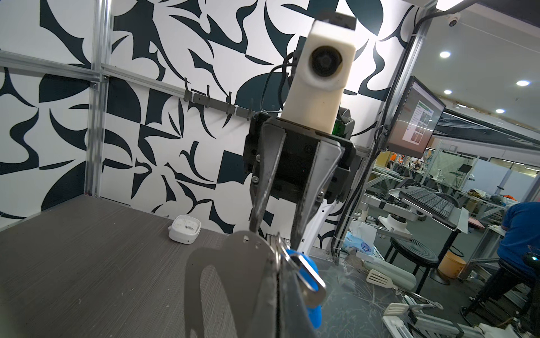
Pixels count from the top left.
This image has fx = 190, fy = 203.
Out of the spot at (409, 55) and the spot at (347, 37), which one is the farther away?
spot at (409, 55)
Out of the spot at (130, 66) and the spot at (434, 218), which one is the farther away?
spot at (130, 66)
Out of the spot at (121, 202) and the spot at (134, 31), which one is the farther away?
spot at (121, 202)
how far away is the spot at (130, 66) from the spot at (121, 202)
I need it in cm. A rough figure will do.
51
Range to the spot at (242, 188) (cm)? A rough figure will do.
77
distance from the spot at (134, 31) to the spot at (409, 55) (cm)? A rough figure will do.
95
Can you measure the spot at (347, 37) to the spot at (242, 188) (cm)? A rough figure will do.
71
